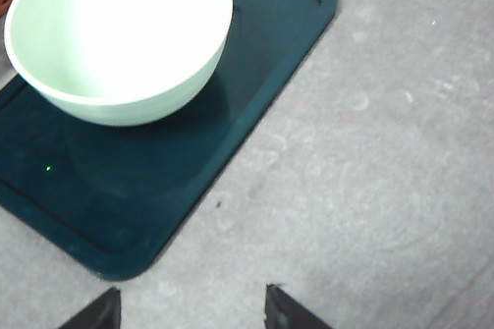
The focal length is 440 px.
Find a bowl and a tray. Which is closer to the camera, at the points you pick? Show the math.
Bowl: at (119, 36), depth ≈ 31.4 cm
Tray: at (163, 196), depth ≈ 27.0 cm
Comparison: 27.0 < 31.4
Closer to the camera: tray
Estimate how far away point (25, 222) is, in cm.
26.6
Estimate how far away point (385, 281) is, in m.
0.243
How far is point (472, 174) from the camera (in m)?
0.265
